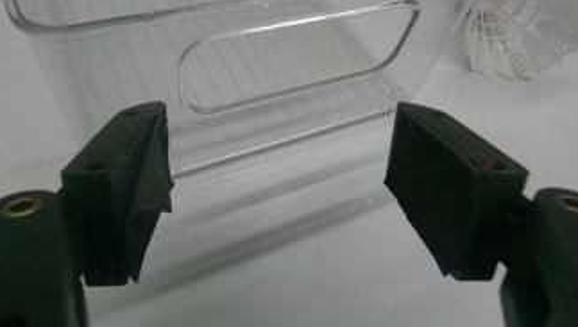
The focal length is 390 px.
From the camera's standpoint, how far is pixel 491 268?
8.5 centimetres

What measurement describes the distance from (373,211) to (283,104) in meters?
0.066

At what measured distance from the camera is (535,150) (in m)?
0.204

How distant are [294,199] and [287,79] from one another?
0.069 m

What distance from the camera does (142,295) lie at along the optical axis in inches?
5.16

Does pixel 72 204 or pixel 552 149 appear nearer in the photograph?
pixel 72 204

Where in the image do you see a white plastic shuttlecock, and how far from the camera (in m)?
[530, 22], 0.237 m

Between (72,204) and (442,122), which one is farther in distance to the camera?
(442,122)

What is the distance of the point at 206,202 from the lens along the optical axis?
0.508 ft

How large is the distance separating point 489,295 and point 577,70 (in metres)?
0.175

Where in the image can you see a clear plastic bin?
(240,40)

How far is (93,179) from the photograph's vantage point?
70 millimetres

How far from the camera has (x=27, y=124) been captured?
0.520 feet

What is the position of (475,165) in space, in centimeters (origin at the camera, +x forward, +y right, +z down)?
(7.9, 3.6, 0.0)

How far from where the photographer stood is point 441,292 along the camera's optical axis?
0.153m

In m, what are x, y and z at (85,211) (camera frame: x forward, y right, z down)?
(0.073, -0.040, 0.009)

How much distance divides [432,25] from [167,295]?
138mm

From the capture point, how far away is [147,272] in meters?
0.136

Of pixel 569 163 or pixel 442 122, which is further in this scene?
pixel 569 163
